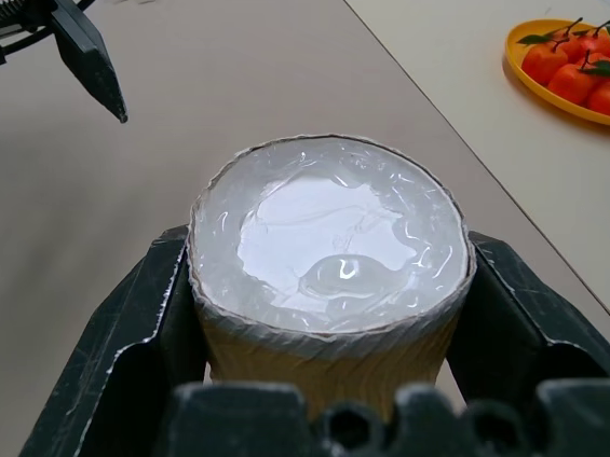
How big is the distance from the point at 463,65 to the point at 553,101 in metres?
0.102

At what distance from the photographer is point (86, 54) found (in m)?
0.172

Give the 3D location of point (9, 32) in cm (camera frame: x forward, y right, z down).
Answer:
(19.8, -14.4, -9.5)

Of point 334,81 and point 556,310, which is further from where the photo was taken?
point 334,81

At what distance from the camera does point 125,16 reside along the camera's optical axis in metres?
0.443

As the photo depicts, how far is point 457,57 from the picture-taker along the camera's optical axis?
483 millimetres

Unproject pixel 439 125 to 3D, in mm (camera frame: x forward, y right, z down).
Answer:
(402, 126, -97)

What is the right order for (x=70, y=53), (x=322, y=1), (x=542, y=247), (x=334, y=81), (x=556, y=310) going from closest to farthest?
(x=556, y=310) < (x=70, y=53) < (x=542, y=247) < (x=334, y=81) < (x=322, y=1)

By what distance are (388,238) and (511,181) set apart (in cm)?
33.2

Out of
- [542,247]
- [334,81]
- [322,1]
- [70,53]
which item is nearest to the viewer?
[70,53]

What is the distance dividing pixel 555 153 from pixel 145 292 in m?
0.425

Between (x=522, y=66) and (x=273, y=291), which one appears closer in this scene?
(x=273, y=291)

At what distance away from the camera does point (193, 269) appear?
69mm

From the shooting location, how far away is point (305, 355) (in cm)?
6.3

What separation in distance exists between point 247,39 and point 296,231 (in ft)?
1.404

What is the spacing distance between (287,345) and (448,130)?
37.9cm

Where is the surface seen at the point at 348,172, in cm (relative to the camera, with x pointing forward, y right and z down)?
(8.8, 0.9, -1.1)

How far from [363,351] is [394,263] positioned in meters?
0.017

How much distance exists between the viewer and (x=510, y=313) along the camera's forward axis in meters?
0.065

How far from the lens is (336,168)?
89mm

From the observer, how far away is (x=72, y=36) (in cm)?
17.5

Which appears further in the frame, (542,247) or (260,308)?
(542,247)

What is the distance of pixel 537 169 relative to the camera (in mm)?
379
